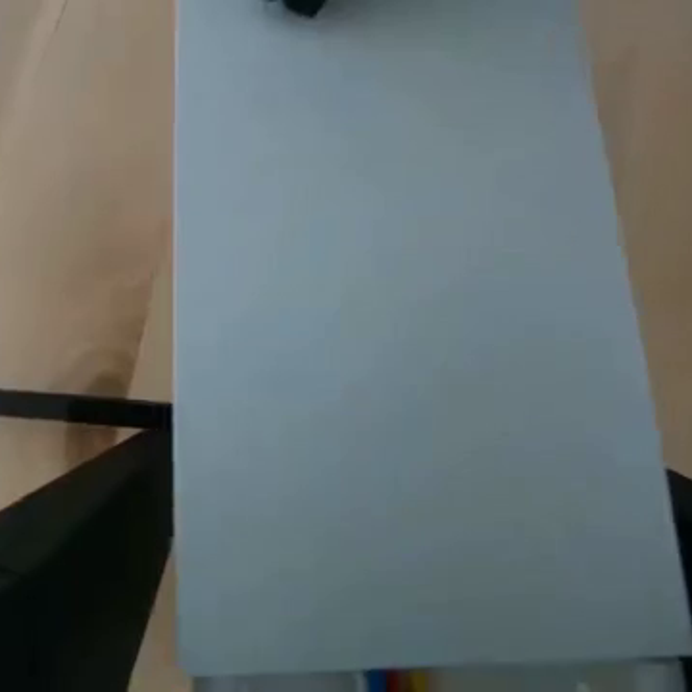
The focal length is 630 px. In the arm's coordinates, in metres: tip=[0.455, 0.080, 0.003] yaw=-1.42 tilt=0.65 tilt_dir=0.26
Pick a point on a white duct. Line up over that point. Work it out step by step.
White duct: at (406, 346)
Spot straight below the gripper: (372, 461)
Offset right in the image ≈ 0.004 m
Offset up in the image ≈ 0.008 m
Image right, in the arm's axes = (cos(yaw), sin(yaw)) = (cos(-1.42), sin(-1.42)) = (0.150, -0.989)
Image up, in the arm's axes = (-sin(yaw), cos(yaw)) = (0.989, 0.150)
Move = offset right × image right + offset up × image up = 0.004 × (0.150, -0.989) + 0.008 × (0.989, 0.150) = (0.009, -0.003) m
New position = tip + move = (0.455, 0.080) + (0.009, -0.003) = (0.464, 0.077) m
Length of the move = √(0.009² + (-0.003)²) = 0.009 m
Lined up before the move (within 0.02 m)? 0.009 < 0.02, so yes
